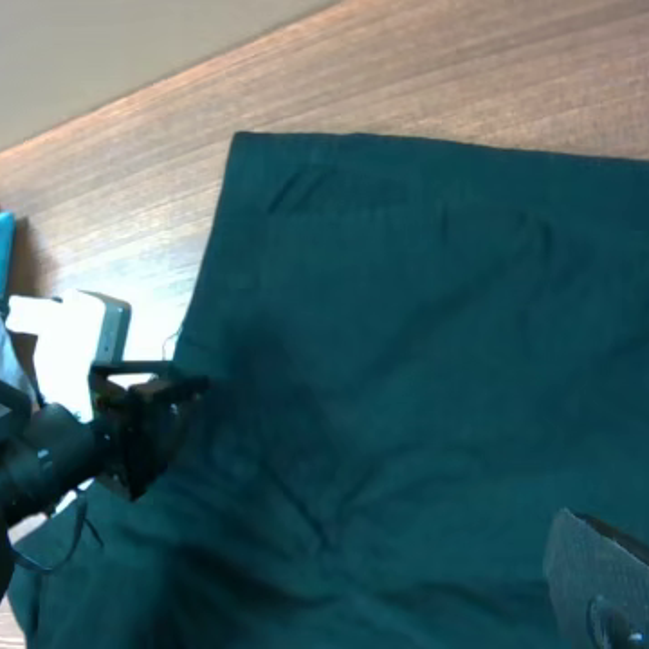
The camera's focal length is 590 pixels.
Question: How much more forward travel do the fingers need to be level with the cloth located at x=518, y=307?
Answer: That'd be 26.4 centimeters.

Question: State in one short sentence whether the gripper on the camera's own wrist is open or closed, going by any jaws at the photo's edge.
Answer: It can't be told for certain, because only part of one possible jaw is in view at the lower right.

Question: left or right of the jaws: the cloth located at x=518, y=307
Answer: Right, judging by the image.

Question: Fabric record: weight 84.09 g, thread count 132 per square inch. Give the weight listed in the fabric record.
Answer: 84.09 g

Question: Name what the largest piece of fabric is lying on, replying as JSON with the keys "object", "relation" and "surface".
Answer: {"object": "dark green cloth", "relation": "on", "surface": "wood-grain surface"}

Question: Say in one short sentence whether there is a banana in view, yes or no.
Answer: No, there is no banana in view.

